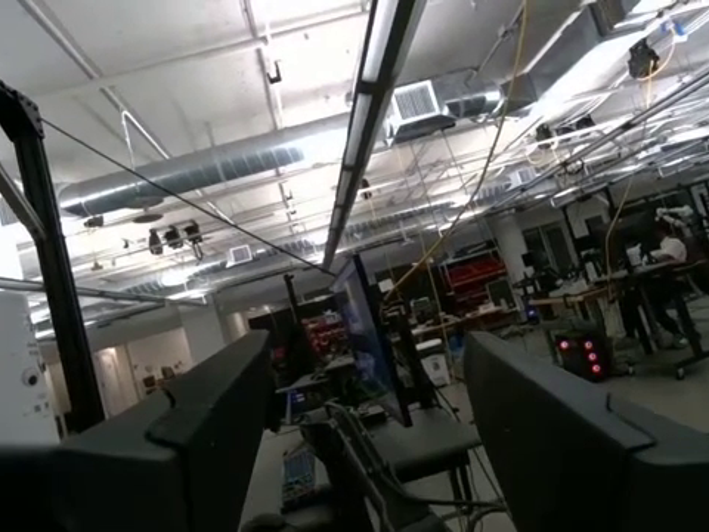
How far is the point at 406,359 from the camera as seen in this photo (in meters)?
1.741

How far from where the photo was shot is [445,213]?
5624 millimetres

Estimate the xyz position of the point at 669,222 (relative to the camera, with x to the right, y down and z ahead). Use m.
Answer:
(3.136, -0.434, 4.976)

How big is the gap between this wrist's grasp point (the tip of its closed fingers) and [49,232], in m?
0.788

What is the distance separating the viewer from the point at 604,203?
569.5 cm

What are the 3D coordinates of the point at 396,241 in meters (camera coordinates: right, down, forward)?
(0.479, -0.282, 5.647)

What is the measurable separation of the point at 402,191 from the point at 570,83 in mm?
1966

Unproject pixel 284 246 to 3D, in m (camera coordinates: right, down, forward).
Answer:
(-0.787, -0.221, 5.339)

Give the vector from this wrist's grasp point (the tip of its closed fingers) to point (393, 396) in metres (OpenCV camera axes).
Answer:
(0.088, 0.292, 1.044)

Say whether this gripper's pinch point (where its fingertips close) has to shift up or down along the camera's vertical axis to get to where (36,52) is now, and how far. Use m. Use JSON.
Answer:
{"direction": "up", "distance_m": 1.134}

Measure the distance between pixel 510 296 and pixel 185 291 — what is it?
3.757 m

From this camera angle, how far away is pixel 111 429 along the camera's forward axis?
0.198 ft

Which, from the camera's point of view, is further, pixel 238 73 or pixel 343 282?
pixel 238 73

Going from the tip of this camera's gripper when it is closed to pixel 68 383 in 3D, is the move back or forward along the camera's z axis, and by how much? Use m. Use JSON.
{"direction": "forward", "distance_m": 0.600}

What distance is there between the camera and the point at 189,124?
11.396 feet

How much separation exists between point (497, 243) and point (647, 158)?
1870 millimetres

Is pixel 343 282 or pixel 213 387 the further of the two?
pixel 343 282

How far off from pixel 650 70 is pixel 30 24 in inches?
182.54

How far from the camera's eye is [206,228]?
200.68 inches

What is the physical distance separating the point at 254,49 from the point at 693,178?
17.395ft

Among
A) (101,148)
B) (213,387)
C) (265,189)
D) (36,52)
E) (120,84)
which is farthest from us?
(265,189)

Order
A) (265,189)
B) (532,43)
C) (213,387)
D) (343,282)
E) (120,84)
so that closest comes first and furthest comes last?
1. (213,387)
2. (343,282)
3. (120,84)
4. (532,43)
5. (265,189)

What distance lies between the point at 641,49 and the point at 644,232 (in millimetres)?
1746

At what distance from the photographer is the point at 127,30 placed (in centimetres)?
246.3

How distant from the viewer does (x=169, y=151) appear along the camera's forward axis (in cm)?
372.0

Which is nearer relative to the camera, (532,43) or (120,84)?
(120,84)

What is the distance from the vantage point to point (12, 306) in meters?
3.817
